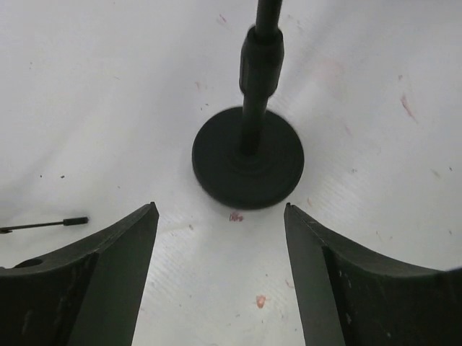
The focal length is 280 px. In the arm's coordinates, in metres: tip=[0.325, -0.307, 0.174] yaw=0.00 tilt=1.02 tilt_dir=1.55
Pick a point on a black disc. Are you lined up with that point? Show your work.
Black disc: at (255, 182)
Where the gripper would land if lowered straight down: (223, 215)
Offset right in the picture ~ 0.034 m
Offset up in the picture ~ 0.034 m
Picture right, in the arm's axes = (cos(yaw), sin(yaw)) = (cos(0.00), sin(0.00)) = (1.000, 0.000)
Picture up, in the arm's axes = (-sin(yaw), cos(yaw)) = (0.000, 1.000)
Move = offset right * picture right + offset up * picture up = 0.034 * (1.000, 0.000) + 0.034 * (0.000, 1.000) = (0.034, 0.034) m
New position = tip + move = (0.325, -0.307) + (0.034, 0.034) = (0.359, -0.273) m
Length of the move = sqrt(0.034**2 + 0.034**2) = 0.048 m
Lined up (within 0.02 m)? 0.048 >= 0.02, so no
